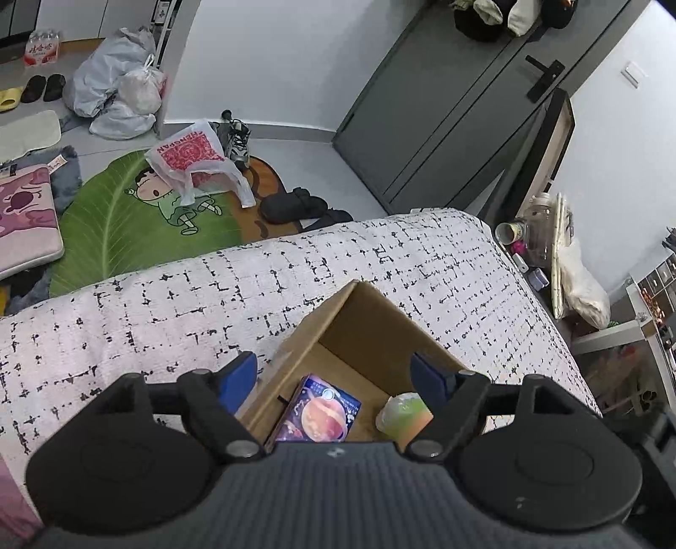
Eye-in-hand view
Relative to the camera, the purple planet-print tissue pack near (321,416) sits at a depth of 0.217 metres.
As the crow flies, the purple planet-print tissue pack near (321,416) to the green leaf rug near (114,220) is 0.811 metres.
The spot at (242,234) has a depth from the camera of 0.885 metres.
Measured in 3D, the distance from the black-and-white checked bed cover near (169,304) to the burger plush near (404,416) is 0.210 metres.
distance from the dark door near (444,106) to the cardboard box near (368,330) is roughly 1.194 metres
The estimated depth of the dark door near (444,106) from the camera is 1.078 metres.
